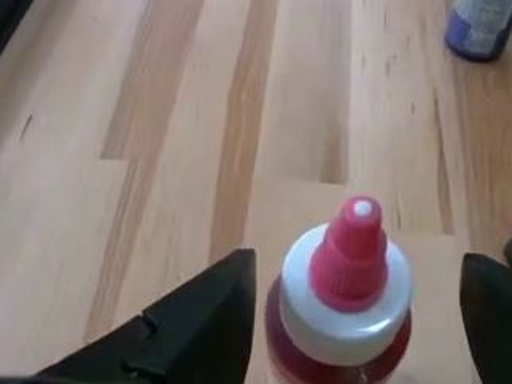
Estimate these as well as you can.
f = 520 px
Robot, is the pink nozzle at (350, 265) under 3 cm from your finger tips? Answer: Yes.
